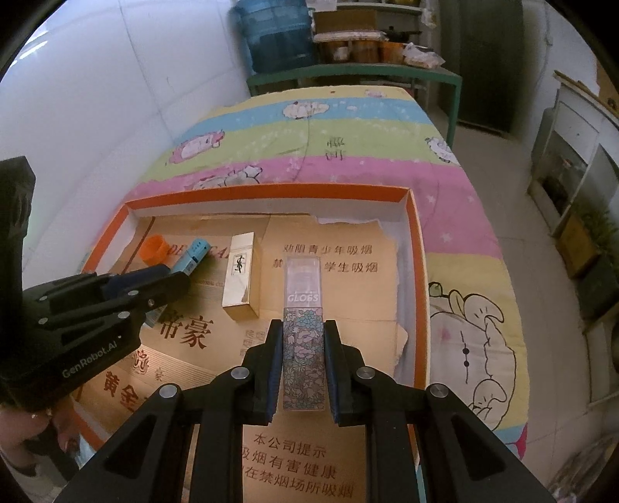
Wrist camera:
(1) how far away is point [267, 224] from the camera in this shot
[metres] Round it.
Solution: Around 0.19 m.
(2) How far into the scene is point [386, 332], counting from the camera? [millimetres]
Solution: Around 128 mm.
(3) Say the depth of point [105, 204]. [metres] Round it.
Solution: Around 0.28 m.
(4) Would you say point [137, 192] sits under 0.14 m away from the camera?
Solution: No.
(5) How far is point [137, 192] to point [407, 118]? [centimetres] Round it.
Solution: Around 44 cm.
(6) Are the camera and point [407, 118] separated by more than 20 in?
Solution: No.
